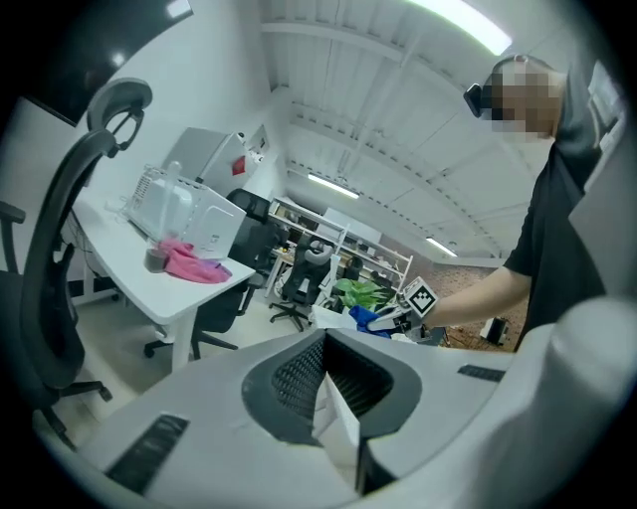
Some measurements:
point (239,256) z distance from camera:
0.988m
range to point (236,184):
1.153m
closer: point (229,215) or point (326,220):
point (229,215)
